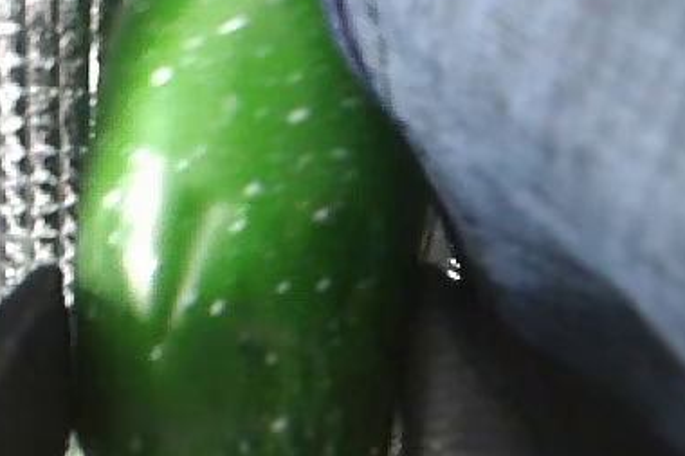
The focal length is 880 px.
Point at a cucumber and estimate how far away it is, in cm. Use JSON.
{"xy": [244, 264], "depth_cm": 9.4}
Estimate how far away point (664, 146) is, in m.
0.07
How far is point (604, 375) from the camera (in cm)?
8.9
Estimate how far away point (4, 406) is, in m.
0.09
